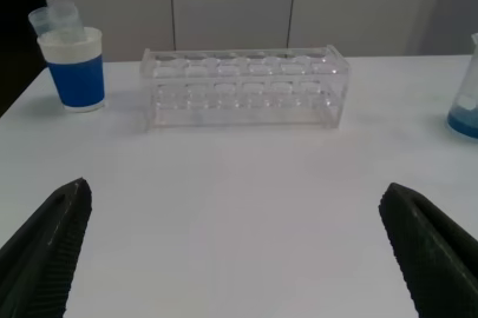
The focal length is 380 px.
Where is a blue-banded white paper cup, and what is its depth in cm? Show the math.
Pixel: (73, 59)
Edges: (70, 43), (73, 110)
Apparent size = sqrt((73 - 70)**2 + (110 - 43)**2) = 67 px
Actual size ~ 8.6 cm
Depth = focal length * actual size / apparent size = 380 * 8.6 / 67 = 48.8 cm
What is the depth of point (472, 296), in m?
0.08
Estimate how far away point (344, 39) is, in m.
1.20
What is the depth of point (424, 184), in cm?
37.3
